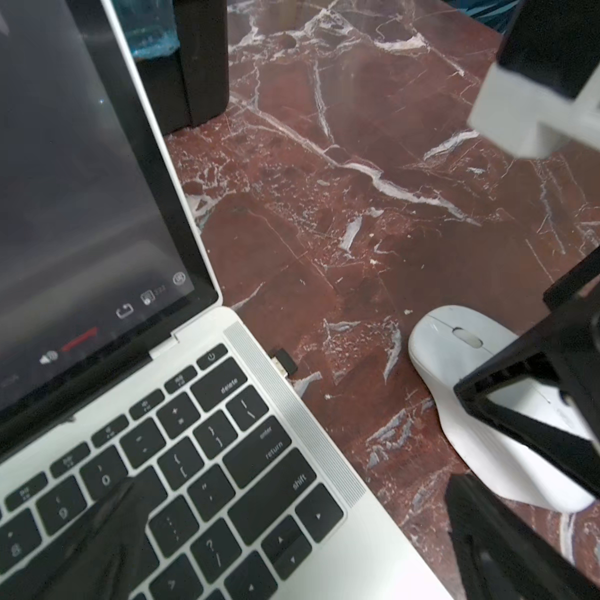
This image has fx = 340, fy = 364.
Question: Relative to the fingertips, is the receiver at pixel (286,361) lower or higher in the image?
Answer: higher

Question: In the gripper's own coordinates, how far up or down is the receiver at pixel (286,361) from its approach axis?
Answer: down: 0.026 meters

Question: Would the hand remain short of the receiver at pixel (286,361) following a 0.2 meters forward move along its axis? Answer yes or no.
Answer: no

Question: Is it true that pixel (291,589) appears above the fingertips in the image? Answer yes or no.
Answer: no

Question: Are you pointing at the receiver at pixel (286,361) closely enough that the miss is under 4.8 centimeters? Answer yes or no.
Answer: yes

